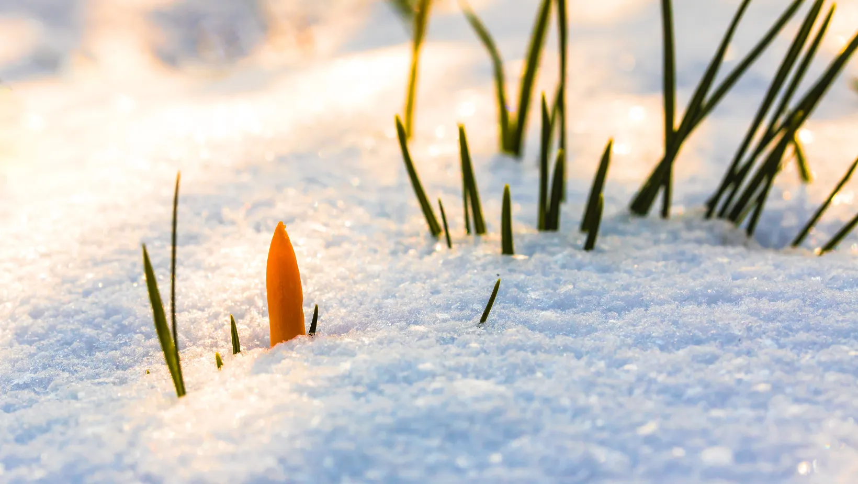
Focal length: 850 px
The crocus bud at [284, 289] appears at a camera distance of 247 mm.
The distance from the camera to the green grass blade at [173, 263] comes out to 228 mm.
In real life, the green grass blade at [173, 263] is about 48 mm long.
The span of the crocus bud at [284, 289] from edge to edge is 10 mm.
